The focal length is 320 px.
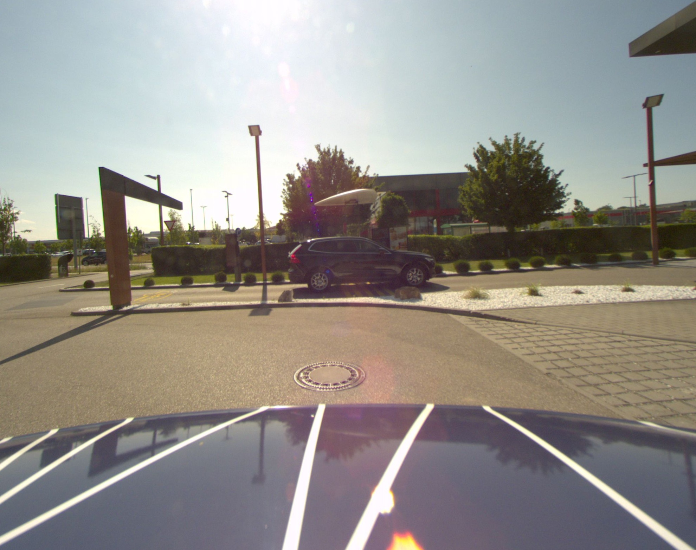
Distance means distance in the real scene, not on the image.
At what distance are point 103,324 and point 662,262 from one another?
1836 cm

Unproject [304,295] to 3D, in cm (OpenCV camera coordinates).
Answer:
(-139, 60, 1008)

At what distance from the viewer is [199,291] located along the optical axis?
11.2 metres

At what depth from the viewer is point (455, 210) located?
55.5 meters

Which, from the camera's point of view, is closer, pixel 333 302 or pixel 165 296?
pixel 333 302

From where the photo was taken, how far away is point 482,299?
7277 millimetres

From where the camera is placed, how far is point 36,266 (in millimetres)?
15800

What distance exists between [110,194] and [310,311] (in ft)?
17.5

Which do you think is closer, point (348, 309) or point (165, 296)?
point (348, 309)

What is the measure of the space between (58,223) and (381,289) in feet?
87.2

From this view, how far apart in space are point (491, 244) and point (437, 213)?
3891 cm

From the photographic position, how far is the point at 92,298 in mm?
10414

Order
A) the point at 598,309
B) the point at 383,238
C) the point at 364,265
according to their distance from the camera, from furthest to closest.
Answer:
the point at 383,238, the point at 364,265, the point at 598,309

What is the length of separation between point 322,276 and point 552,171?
1317 centimetres

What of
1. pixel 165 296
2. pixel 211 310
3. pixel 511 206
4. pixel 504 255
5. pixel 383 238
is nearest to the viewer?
pixel 211 310

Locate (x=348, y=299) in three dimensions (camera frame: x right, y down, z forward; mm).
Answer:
(-23, 655, 9187)

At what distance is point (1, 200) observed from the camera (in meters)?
15.8

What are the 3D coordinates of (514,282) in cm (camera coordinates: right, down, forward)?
(527, 20, 1082)

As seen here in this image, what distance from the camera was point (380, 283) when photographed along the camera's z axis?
960cm

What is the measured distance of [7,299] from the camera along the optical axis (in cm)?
1044

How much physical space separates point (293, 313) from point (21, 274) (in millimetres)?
18074

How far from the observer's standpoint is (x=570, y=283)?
10.2 m
